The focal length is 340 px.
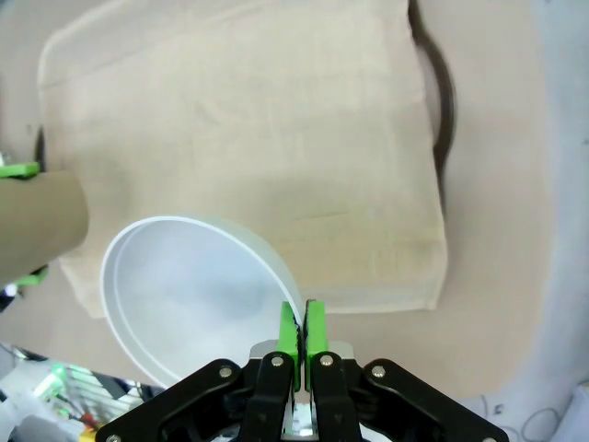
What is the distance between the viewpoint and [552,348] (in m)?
0.24

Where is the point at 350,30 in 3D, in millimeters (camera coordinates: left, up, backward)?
(-51, 160, -232)

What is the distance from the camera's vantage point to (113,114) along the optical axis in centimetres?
32.1

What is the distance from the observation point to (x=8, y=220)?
165 mm

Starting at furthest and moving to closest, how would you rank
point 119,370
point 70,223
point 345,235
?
point 119,370 > point 345,235 > point 70,223

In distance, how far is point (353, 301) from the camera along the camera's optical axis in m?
0.29

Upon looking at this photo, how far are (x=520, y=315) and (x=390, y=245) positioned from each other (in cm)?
14.7

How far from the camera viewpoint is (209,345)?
0.19 m

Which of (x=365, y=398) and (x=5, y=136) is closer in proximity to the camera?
(x=365, y=398)

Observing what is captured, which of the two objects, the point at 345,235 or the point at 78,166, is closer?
the point at 345,235

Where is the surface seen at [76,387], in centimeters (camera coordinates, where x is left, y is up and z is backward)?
(52.1, -38.6, -65.3)

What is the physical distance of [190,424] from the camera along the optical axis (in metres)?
0.09

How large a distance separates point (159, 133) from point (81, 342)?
1.232 feet

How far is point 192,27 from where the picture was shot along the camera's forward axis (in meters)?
0.27

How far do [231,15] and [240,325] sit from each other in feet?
0.84

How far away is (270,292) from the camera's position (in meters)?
0.17

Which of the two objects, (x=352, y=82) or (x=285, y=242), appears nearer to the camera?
(x=352, y=82)

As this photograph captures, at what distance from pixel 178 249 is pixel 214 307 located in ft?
0.13

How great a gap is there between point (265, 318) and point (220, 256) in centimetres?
4.0

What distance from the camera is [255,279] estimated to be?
0.17 metres

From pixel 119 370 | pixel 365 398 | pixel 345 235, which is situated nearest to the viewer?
pixel 365 398

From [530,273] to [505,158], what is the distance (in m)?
0.10

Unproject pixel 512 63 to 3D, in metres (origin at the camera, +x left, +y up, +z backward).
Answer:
(-0.185, 0.137, -0.206)
